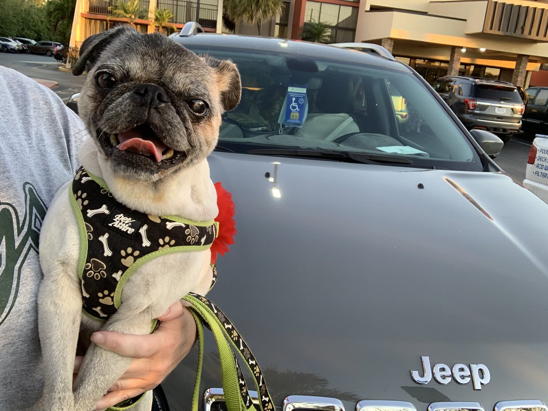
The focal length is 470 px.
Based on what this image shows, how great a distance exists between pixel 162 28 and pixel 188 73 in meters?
34.9

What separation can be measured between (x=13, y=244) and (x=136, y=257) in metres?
0.29

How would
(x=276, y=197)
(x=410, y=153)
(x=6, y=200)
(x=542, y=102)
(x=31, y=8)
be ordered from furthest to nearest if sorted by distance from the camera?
1. (x=31, y=8)
2. (x=542, y=102)
3. (x=410, y=153)
4. (x=276, y=197)
5. (x=6, y=200)

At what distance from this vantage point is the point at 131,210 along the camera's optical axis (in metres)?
1.31

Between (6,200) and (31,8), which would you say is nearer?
(6,200)

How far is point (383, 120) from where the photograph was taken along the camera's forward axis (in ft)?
12.2

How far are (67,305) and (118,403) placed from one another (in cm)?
35

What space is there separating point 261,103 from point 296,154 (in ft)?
2.00

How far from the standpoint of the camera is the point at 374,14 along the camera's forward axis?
1256 inches

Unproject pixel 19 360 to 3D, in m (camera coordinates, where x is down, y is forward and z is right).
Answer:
(0.37, 1.14, -0.61)

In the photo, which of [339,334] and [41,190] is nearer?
[41,190]

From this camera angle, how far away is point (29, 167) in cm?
129

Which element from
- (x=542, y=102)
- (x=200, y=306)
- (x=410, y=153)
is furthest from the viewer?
(x=542, y=102)

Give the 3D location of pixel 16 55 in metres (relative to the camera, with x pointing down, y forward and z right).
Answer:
(-14.47, 45.53, -24.95)

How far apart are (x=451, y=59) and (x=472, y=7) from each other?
3308mm

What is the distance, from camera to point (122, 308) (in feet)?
4.16

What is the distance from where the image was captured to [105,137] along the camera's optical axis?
4.11 feet

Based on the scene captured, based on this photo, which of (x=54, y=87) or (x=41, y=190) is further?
(x=54, y=87)

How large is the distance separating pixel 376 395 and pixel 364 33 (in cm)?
3570

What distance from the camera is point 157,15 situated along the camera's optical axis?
32.5 m

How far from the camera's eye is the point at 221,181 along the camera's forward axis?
2.38m

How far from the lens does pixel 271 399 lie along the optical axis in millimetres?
1436

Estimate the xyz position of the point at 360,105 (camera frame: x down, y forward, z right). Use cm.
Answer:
(-77, 363, 66)
